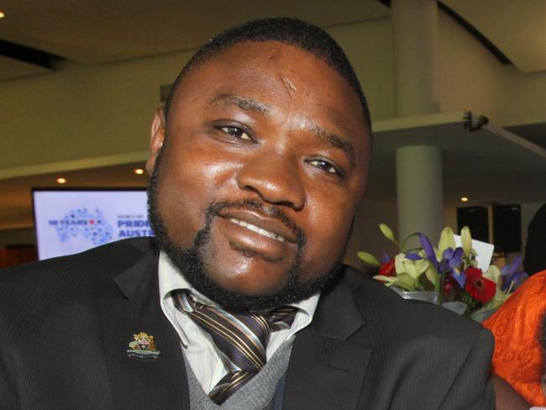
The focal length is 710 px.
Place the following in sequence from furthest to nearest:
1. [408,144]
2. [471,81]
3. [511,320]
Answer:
[471,81] → [408,144] → [511,320]

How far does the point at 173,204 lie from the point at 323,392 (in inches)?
14.6

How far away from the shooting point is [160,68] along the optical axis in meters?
9.42

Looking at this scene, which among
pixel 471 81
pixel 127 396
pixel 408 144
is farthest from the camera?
pixel 471 81

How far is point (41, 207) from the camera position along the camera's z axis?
13.8 ft

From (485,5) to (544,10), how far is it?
0.65 m

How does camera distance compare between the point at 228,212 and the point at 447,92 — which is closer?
the point at 228,212

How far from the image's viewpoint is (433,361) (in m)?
1.14

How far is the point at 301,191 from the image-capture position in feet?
3.35

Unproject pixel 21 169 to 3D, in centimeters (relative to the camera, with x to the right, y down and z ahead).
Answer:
(-334, -47, 942)

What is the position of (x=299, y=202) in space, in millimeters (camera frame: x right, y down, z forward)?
(38, -3, 1015)

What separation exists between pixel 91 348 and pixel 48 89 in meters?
9.58

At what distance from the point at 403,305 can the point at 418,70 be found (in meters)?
6.54

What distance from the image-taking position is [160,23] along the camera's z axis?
312 inches

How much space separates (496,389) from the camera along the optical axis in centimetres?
130

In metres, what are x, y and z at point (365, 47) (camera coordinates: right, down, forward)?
(1.12, -1.90, 8.58)

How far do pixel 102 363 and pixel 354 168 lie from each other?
48 cm

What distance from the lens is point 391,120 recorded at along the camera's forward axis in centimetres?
713

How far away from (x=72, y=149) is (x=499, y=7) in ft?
19.2

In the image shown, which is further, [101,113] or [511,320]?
[101,113]

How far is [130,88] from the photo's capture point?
9.59 metres

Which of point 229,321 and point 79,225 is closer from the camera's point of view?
point 229,321

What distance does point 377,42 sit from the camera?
852cm
